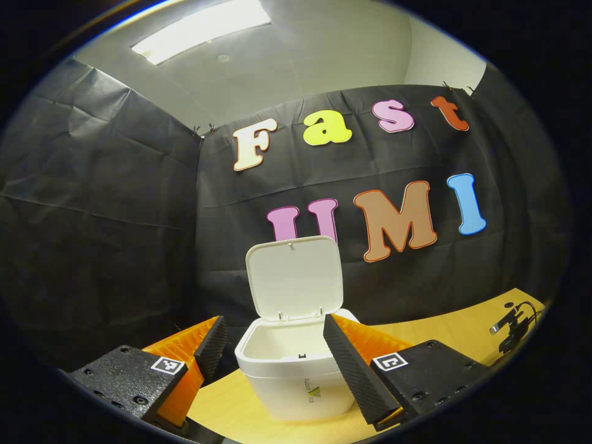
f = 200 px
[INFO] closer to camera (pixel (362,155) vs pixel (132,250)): Pixel (132,250).
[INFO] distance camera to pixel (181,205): 80.8 centimetres.
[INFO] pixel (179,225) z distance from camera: 77.5 centimetres.
